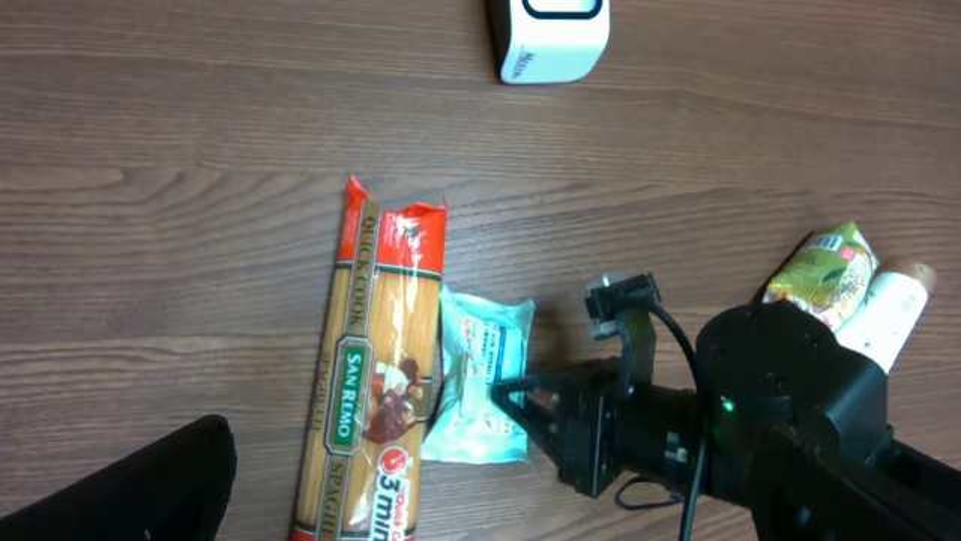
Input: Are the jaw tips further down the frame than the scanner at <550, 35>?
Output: yep
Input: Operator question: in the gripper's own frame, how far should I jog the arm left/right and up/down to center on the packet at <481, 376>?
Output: left by 0.1 cm, down by 15.8 cm
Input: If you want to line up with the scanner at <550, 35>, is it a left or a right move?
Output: right
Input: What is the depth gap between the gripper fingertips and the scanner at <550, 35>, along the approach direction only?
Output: 36.7 cm
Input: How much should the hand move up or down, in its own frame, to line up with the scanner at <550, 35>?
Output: up by 7.1 cm
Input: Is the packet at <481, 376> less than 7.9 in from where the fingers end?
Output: nope
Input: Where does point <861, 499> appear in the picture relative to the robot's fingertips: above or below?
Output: below
